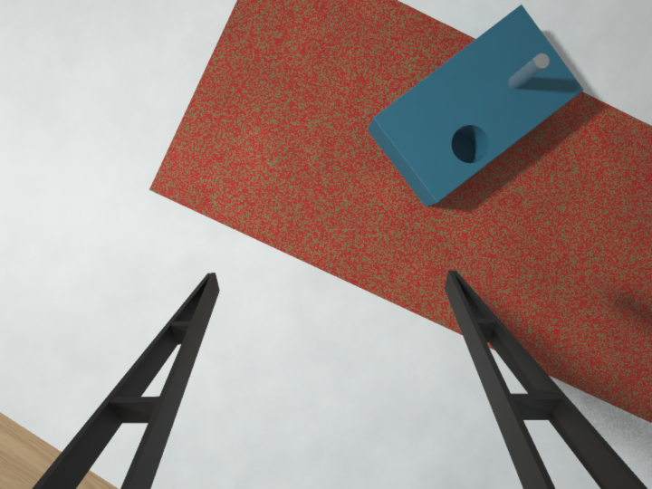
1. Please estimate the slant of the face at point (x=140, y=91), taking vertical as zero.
90 deg
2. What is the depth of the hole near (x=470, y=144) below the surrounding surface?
2.5 cm
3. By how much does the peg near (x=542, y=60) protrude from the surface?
3.1 cm
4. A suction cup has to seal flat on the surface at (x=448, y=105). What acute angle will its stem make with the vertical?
0 deg
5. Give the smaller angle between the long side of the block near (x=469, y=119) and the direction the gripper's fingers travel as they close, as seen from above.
37 deg
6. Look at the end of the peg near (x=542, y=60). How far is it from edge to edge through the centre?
0.9 cm
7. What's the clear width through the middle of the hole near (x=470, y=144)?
2.7 cm
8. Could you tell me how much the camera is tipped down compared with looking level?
88 deg
